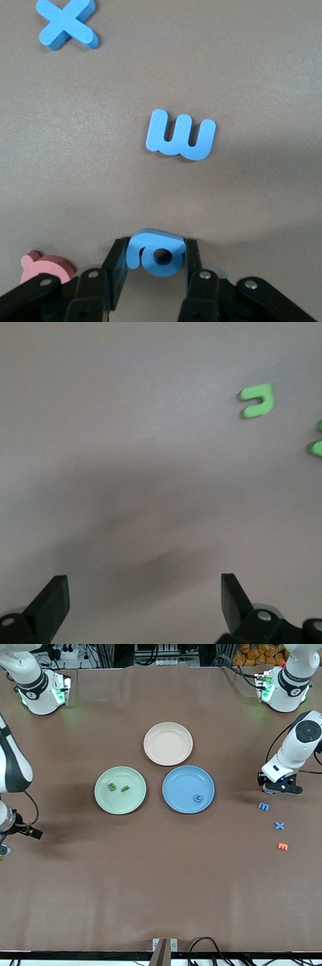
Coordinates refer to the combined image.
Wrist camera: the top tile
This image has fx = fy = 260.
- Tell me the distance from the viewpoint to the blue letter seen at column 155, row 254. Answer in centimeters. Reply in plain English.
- The blue letter seen at column 155, row 254 is at a depth of 16 centimetres.
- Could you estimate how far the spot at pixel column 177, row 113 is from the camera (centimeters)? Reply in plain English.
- Along the camera's viewing axis, the spot at pixel column 177, row 113 is 15 centimetres out.
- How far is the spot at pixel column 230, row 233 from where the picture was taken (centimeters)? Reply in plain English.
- The estimated depth of the spot at pixel column 230, row 233 from the camera is 15 centimetres.
